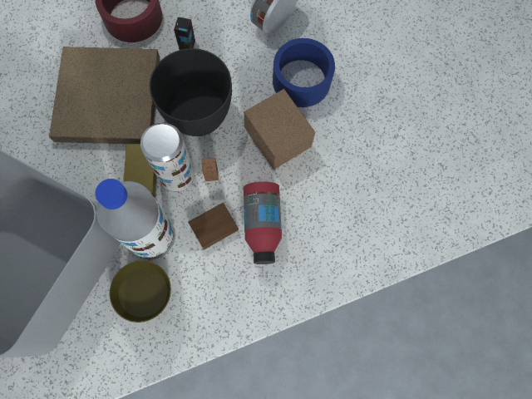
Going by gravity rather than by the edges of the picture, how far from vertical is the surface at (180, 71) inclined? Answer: 10 deg
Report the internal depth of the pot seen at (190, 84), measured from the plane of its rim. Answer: 3.2 inches
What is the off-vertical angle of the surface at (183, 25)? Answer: 89 deg
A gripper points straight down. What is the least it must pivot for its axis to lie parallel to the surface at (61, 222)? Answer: 90 deg
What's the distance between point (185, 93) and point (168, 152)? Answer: 7.9 inches
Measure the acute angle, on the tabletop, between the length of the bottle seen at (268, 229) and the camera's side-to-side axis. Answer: 88 deg
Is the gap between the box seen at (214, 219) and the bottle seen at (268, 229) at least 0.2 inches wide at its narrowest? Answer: yep
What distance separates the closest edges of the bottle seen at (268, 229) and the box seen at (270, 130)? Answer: 1.4 inches
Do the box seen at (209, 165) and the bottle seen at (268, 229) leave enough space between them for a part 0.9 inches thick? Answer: yep
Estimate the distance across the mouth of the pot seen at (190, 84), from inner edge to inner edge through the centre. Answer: 4.4 inches
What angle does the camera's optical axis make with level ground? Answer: 74 deg
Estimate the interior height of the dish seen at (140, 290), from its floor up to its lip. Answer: 0.7 inches
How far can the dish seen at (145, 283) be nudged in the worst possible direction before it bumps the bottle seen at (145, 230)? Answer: 0.2 inches
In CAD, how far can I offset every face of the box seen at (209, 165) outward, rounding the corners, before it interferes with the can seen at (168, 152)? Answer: 0.6 inches
